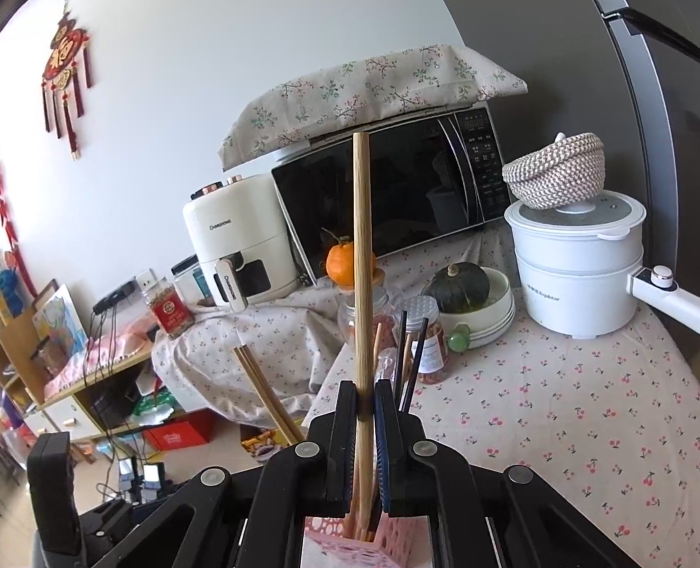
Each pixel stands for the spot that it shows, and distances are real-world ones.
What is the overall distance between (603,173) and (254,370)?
494 mm

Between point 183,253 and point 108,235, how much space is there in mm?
347

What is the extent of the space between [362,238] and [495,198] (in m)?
0.570

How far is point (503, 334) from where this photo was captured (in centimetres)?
45.2

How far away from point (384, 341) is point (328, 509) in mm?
360

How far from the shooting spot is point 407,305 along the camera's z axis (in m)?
0.409

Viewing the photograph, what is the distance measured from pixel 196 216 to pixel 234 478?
0.665 meters

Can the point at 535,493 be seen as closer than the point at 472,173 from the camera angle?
Yes

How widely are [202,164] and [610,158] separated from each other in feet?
3.417

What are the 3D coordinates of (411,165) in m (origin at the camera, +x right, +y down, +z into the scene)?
(0.114, -0.226, 0.547)

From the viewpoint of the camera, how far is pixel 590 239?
28.6cm

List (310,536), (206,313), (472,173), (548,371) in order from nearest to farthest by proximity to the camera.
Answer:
(310,536) < (548,371) < (472,173) < (206,313)

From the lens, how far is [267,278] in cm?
67.3

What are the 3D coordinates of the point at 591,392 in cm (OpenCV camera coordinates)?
(30.2, 13.0, 28.0)

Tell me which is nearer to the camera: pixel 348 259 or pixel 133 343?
pixel 348 259

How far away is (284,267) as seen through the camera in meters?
0.691

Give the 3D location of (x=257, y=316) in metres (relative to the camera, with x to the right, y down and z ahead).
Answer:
(-0.207, 0.070, 0.663)

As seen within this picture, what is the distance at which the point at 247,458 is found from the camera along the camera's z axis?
78.6 centimetres

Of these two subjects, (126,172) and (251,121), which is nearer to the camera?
(251,121)

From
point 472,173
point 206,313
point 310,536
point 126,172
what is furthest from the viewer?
point 126,172

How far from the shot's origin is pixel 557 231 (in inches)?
12.41

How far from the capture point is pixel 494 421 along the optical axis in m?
0.317

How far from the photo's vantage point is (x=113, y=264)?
0.893m
